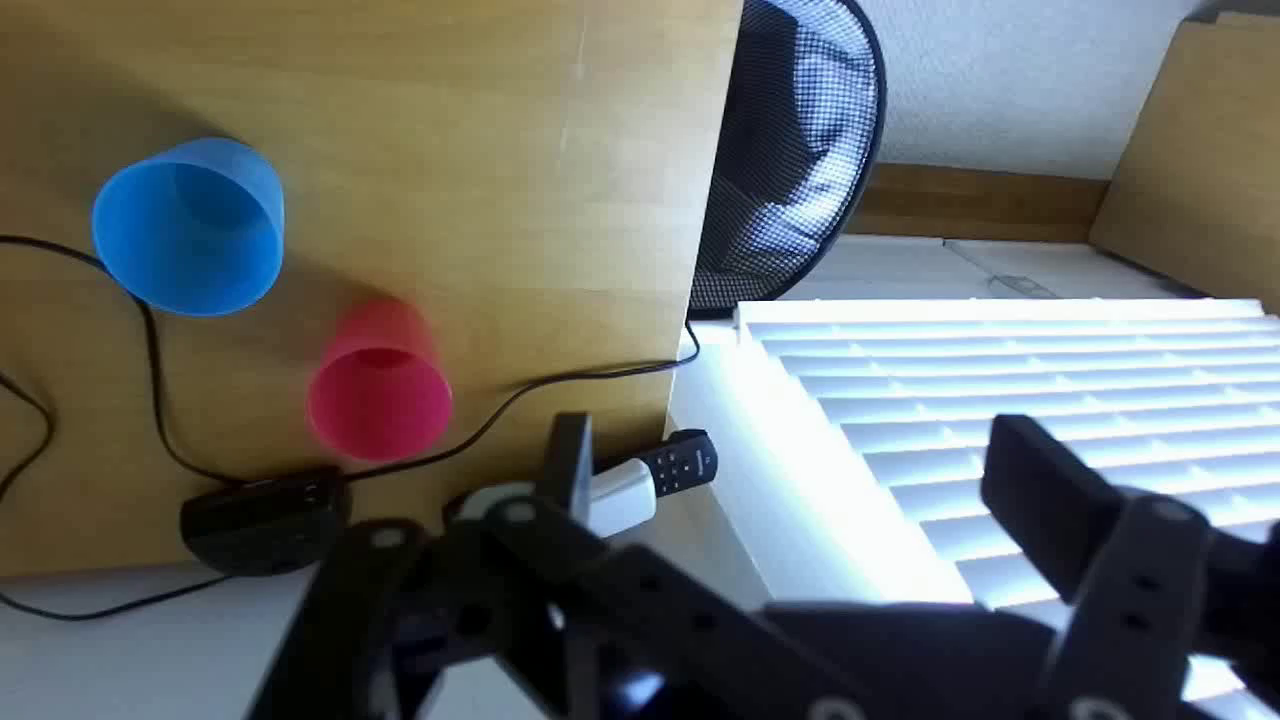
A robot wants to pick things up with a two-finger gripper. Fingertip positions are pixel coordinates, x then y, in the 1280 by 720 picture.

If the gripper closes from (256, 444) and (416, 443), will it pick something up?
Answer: No

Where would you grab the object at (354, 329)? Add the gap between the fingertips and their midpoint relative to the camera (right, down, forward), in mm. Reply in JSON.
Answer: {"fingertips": [[299, 379], [460, 383]], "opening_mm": 90, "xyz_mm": [-155, 11, 435]}

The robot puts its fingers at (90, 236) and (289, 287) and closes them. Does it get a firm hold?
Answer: Yes

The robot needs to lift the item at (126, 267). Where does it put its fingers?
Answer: [[100, 169], [291, 270]]

